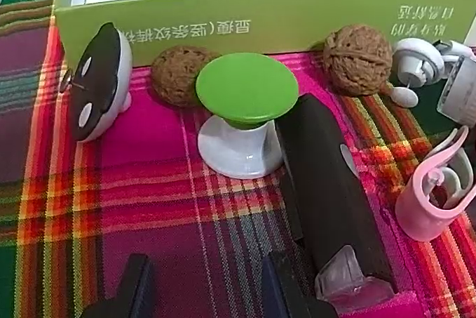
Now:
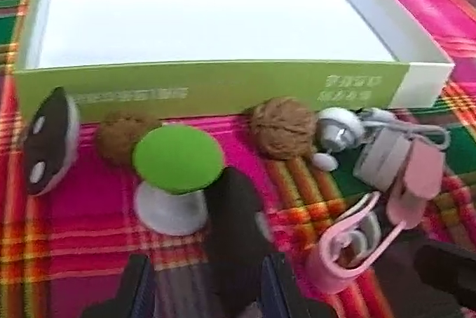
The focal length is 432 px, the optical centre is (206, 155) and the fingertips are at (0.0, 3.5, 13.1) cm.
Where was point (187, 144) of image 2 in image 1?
[257, 71]
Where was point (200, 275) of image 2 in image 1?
[275, 223]
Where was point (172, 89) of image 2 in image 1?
[233, 22]
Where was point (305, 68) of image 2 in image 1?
out of view
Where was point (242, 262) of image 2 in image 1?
[324, 207]
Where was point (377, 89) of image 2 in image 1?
[451, 22]
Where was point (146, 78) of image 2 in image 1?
[203, 10]
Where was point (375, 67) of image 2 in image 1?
out of view
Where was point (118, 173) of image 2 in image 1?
[178, 114]
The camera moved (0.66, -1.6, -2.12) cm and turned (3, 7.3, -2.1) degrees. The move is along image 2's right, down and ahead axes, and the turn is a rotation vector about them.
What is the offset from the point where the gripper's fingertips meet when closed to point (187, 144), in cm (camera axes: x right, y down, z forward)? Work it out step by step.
Match in image 1: (257, 71)
Lens distortion: small
Without the rotation = (257, 71) rotated by (-3, -7.3, 2.1) degrees = (204, 96)
Parallax in y = 96 - 144 = -48 px
Pixels from centre = 96 - 155 = -59 px
Depth = (focal length * move down - pixels from centre * move ahead) / parallax = (432 * (-1.6) - (-59) * (-2.12)) / (-48) = (-691.2 - 125.08) / (-48) = -816.28 / (-48) = 17.0 cm
Right of the camera = (x - centre x) * depth / focal length = (187 - 206) * 17.0 / 432 = -0.7 cm
Down from the camera = (y - centre y) * depth / focal length = (144 - 155) * 17.0 / 432 = -0.4 cm
Offset = (right, down, depth) - fingertips = (-0.7, -0.4, 17.0) - (0.0, 3.5, 13.1) = (-0.7, -3.9, 3.9) cm
Between the fingers? no
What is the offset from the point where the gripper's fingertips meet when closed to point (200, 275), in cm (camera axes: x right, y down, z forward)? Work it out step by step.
Match in image 1: (275, 223)
Lens distortion: too large to triangulate
Estimated depth: about 16.1 cm
Right of the camera = (x - centre x) * depth / focal length = (200 - 206) * 16.1 / 432 = -0.2 cm
Down from the camera = (y - centre y) * depth / focal length = (275 - 155) * 16.1 / 432 = 4.5 cm
Offset = (right, down, depth) - fingertips = (-0.2, 4.5, 16.1) - (0.0, 3.5, 13.1) = (-0.2, 1.0, 3.0) cm
Between the fingers? no
